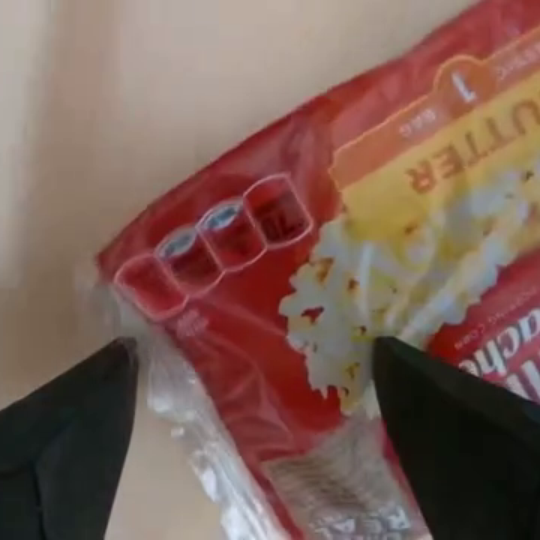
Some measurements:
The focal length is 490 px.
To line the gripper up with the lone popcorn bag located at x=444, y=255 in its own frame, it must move 23 mm up.
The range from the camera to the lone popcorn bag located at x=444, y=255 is 102 mm.
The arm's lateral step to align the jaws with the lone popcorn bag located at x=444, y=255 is 38 mm right.
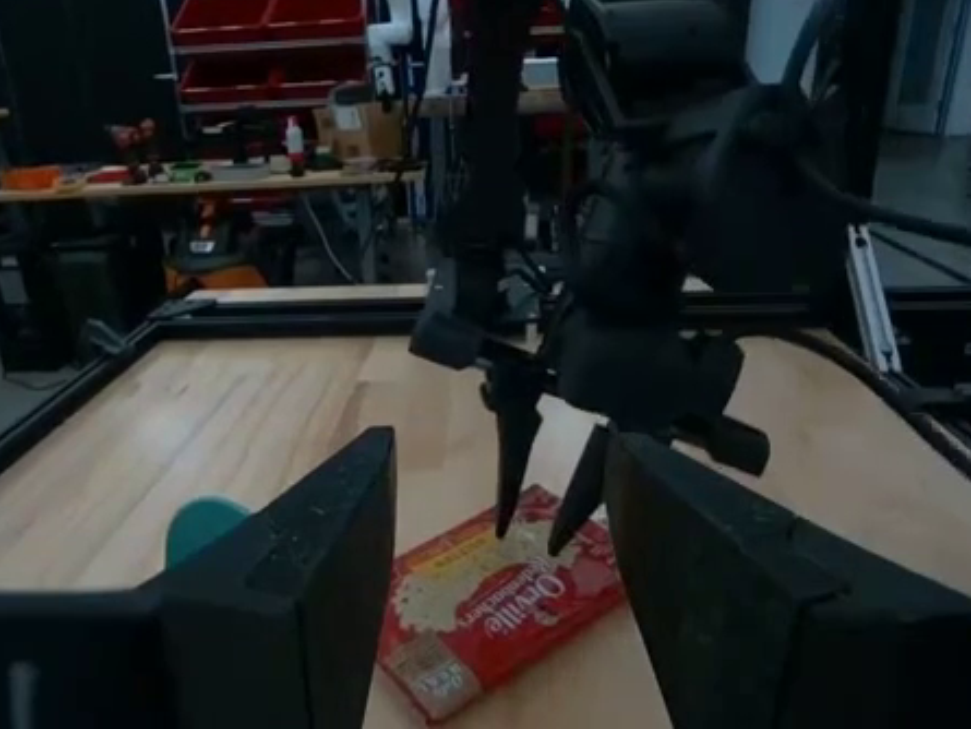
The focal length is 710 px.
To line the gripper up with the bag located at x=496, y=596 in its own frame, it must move 208 mm down.
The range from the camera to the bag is 387 mm.
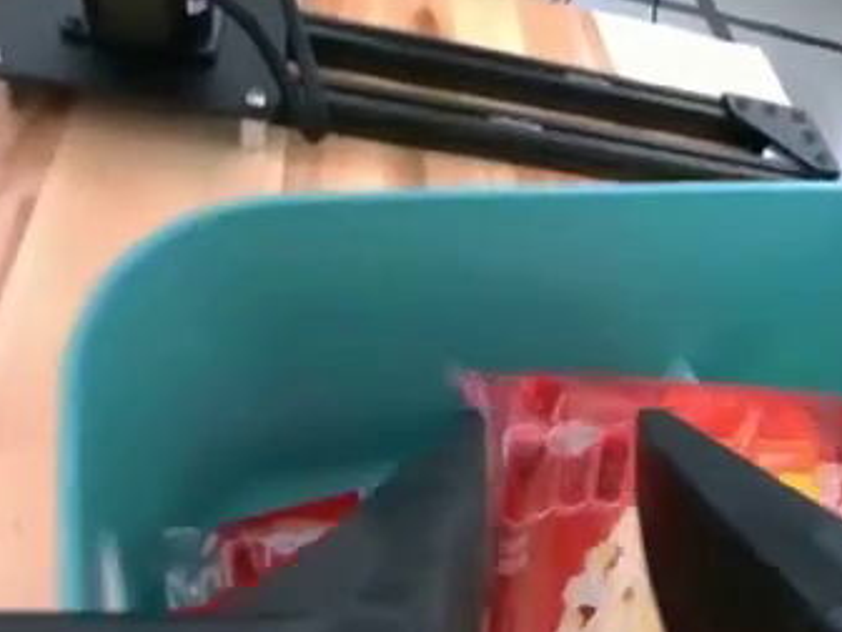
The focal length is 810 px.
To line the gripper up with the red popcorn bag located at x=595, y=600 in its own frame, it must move 30 mm down.
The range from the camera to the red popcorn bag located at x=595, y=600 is 122 mm.
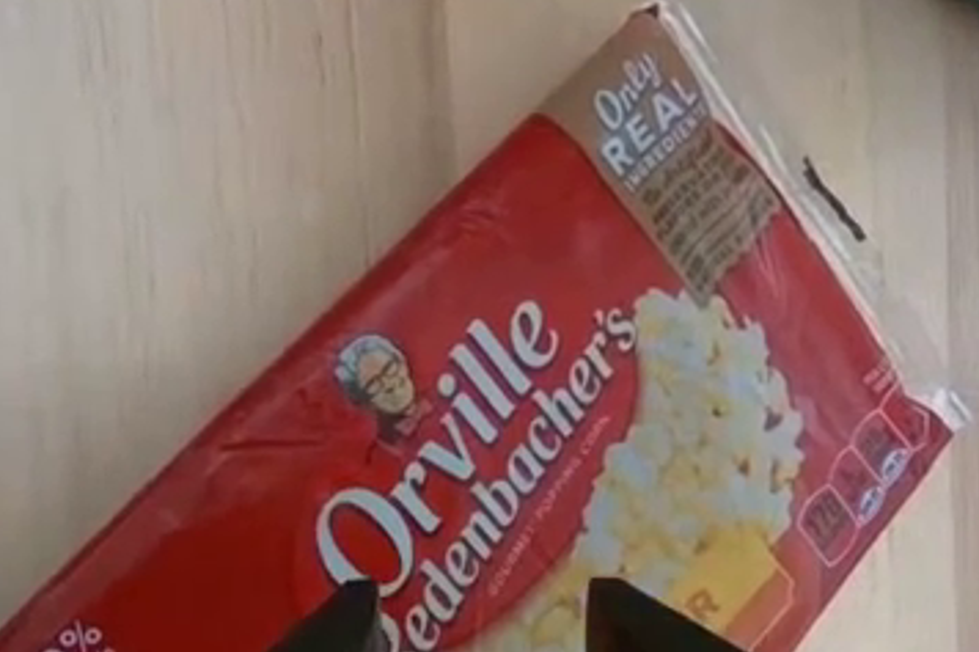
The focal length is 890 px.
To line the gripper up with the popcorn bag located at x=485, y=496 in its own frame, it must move 3 mm up.
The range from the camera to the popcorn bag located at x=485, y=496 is 135 mm.
